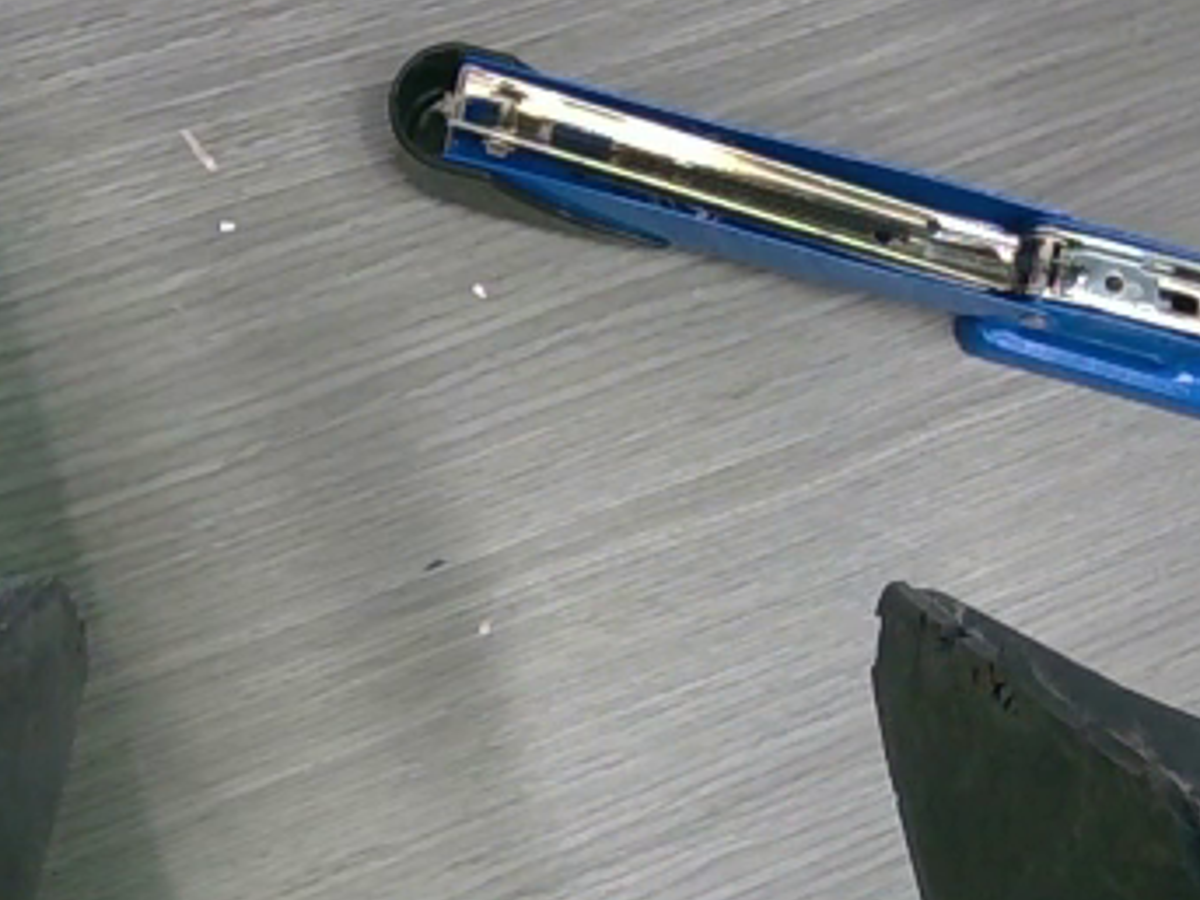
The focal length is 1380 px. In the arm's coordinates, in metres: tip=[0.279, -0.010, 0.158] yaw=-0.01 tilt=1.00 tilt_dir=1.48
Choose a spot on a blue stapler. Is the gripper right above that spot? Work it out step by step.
Blue stapler: at (1047, 292)
Going straight down, the gripper lands at: (395, 615)
Error right in the image ≈ 0.136 m
Error up in the image ≈ 0.067 m
Image right, in the arm's axes = (cos(yaw), sin(yaw)) = (cos(-0.01), sin(-0.01)) = (1.000, -0.010)
Image up, in the arm's axes = (-sin(yaw), cos(yaw)) = (0.010, 1.000)
Move = error right × image right + error up × image up = 0.136 × (1.000, -0.010) + 0.067 × (0.010, 1.000) = (0.137, 0.066) m
Target = tip + move = (0.279, -0.010) + (0.137, 0.066) = (0.416, 0.056) m
Length of the move = √(0.137² + 0.066²) = 0.152 m
Lined up (within 0.02 m)? 0.152 ≥ 0.02, so no
